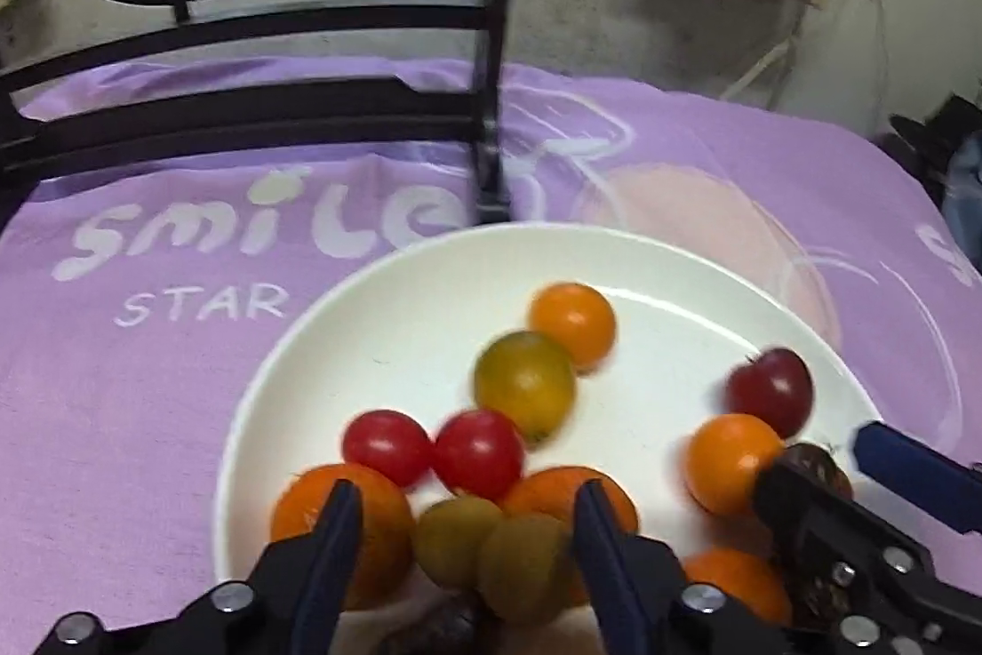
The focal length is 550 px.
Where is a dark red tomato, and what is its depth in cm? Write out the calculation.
Pixel: (387, 442)
Opposite edges: (348, 425), (430, 464)
Span in pixels = √((430 - 348)² + (464 - 425)²) = 91 px
Real span ≈ 2.9 cm
Depth = focal length × real span / span in pixels = 550 × 2.9 / 91 = 17.5 cm
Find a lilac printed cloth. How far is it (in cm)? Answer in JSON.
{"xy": [3, 458], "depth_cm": 17.2}
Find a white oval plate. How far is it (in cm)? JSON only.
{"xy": [393, 338], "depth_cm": 21.4}
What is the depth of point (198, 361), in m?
0.212
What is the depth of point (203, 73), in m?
0.367
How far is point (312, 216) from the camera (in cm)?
27.5
